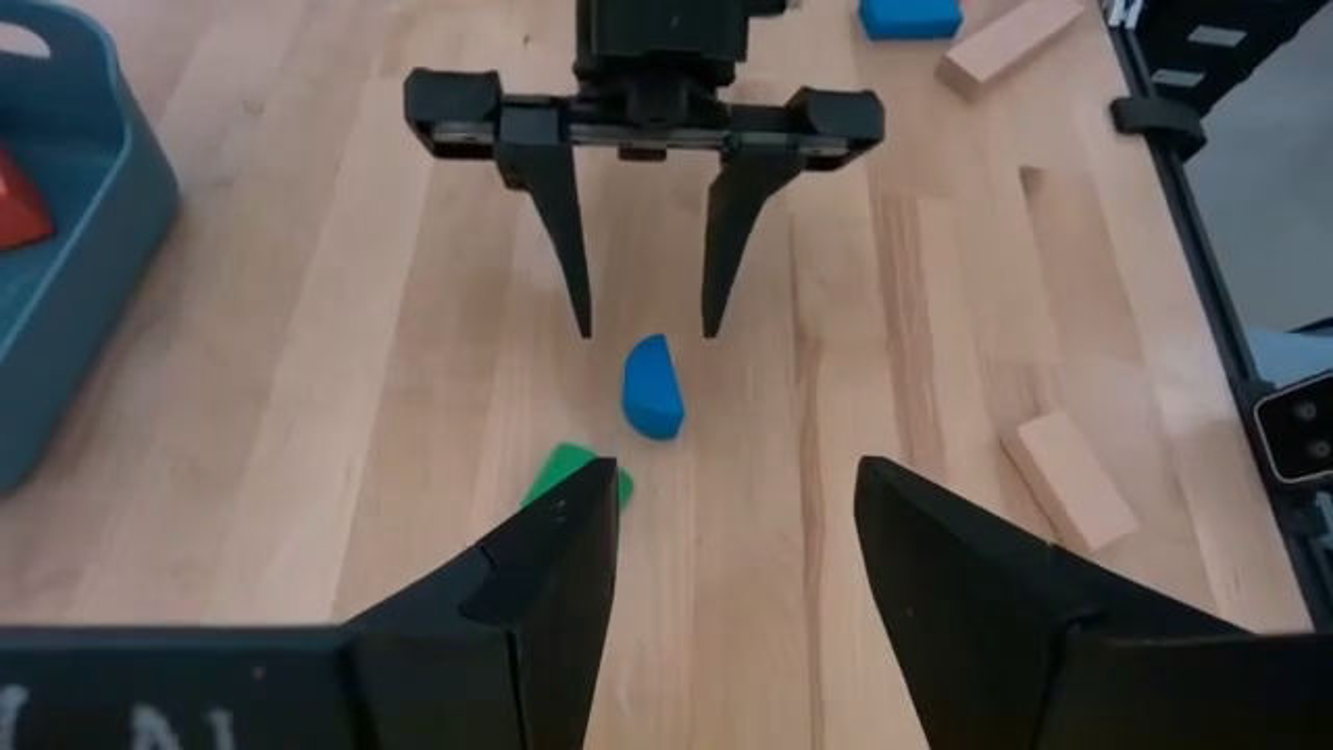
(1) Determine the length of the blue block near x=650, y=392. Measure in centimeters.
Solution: Approximately 4.1 centimeters.
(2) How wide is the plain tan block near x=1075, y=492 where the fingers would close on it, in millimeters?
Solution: Approximately 33 millimeters.
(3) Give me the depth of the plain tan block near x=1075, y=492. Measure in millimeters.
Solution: Approximately 293 millimeters.
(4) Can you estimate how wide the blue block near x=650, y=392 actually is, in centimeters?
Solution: Approximately 2.4 centimeters.
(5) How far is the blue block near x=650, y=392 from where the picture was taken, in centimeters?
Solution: Approximately 27.6 centimeters.
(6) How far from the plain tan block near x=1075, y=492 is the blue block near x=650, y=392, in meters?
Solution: Approximately 0.191 meters.
